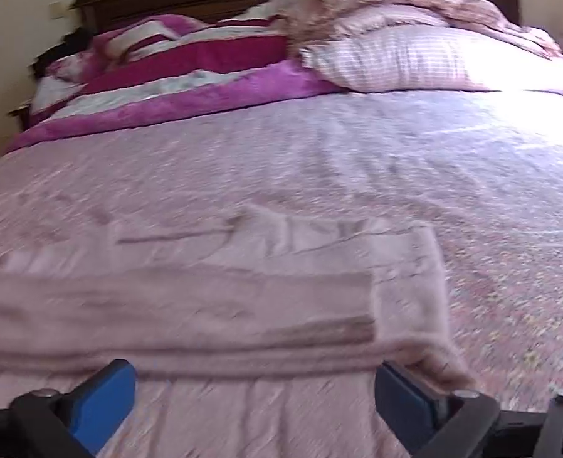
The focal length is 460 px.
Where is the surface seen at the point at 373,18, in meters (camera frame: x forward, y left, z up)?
(1.231, -0.268, 0.604)

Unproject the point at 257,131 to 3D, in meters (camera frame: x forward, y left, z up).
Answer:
(0.930, 0.047, 0.197)

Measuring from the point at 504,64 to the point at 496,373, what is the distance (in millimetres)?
1203

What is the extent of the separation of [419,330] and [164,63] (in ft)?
5.46

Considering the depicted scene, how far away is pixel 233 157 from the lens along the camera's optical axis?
2.511 ft

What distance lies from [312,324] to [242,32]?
166.6cm

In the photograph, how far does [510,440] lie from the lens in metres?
0.08

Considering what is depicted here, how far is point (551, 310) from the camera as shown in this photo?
296 millimetres

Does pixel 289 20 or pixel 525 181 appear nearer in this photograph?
pixel 525 181

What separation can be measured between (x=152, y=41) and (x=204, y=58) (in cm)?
29.7

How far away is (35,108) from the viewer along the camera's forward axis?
186.2 centimetres

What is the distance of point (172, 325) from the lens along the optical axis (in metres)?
0.30

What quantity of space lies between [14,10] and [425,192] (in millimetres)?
2552

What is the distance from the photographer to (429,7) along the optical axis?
1.28m

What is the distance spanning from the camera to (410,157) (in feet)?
2.19

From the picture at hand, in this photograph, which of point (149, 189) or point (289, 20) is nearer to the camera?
point (149, 189)

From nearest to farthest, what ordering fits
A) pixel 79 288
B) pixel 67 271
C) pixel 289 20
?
pixel 79 288, pixel 67 271, pixel 289 20

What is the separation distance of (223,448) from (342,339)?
3.69 inches

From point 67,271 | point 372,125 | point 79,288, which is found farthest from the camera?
point 372,125

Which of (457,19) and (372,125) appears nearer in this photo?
(372,125)

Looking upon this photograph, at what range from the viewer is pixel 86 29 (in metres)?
2.06

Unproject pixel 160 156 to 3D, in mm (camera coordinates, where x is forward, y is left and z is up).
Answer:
(858, 227, 139)

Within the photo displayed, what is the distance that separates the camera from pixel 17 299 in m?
0.35
